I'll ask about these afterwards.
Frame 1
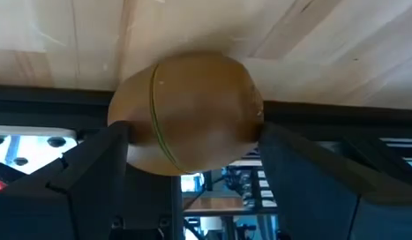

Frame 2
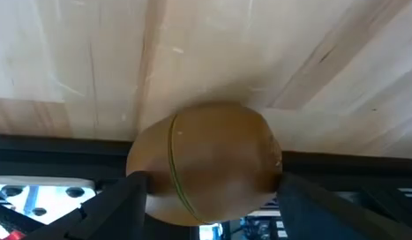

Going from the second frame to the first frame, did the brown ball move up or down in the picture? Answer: Up.
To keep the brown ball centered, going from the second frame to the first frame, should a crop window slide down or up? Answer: Up.
